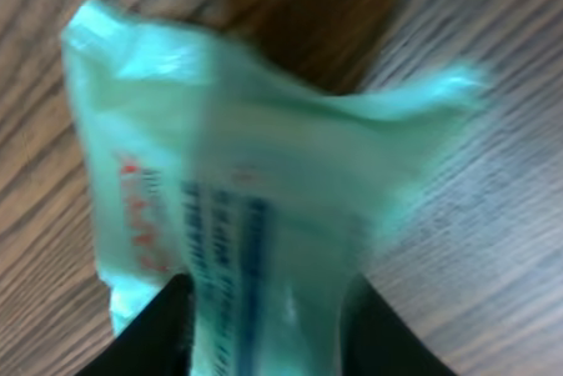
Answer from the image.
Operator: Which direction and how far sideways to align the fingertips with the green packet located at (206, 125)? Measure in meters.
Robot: 0.012 meters to the left
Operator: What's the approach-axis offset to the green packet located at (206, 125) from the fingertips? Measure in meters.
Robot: 0.015 meters
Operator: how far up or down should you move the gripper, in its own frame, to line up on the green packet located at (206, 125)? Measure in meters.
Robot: 0.037 meters up
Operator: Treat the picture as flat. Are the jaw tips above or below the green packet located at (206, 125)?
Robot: below
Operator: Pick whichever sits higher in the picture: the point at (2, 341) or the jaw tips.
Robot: the jaw tips
